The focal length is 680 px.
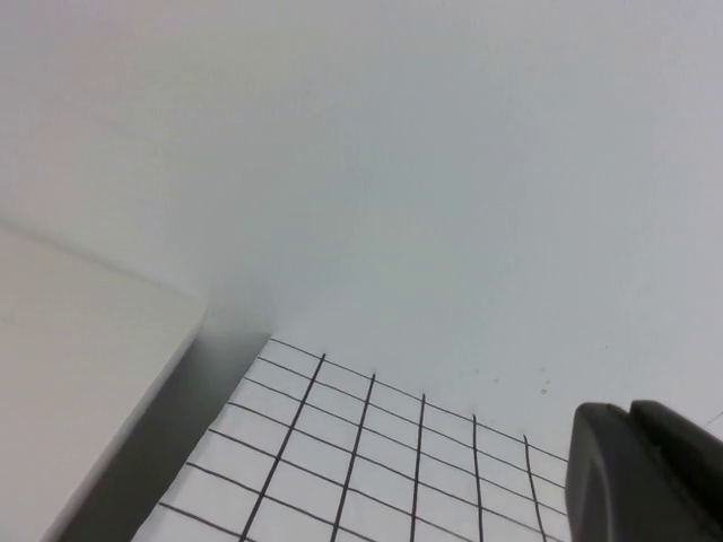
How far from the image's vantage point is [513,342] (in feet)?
1.827

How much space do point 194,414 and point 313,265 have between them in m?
0.188

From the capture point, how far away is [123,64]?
0.486 metres

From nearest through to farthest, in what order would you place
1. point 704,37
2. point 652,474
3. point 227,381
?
point 652,474
point 704,37
point 227,381

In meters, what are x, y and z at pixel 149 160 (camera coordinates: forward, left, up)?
(0.521, 0.158, 0.091)

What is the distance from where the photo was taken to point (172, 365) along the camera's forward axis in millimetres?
516

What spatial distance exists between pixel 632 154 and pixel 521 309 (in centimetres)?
14.5

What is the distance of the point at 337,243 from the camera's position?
1.759ft

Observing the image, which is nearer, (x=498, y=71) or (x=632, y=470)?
(x=632, y=470)

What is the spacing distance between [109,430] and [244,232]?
0.630 ft

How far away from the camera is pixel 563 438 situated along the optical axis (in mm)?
579

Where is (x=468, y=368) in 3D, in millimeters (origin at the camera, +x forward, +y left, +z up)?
(568, -92, -74)

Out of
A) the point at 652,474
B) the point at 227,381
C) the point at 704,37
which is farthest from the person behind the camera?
the point at 227,381

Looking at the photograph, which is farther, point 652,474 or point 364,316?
point 364,316

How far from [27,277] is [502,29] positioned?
39.9 cm

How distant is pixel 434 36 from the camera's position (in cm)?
45.0

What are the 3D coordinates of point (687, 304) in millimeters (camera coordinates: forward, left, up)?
(534, -256, -19)

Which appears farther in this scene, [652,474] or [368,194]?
[368,194]

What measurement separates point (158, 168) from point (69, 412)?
199 mm

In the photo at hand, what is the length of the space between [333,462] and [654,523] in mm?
399

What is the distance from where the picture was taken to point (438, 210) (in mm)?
510

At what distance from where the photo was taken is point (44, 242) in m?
0.576

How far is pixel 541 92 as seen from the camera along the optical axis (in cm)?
45.8
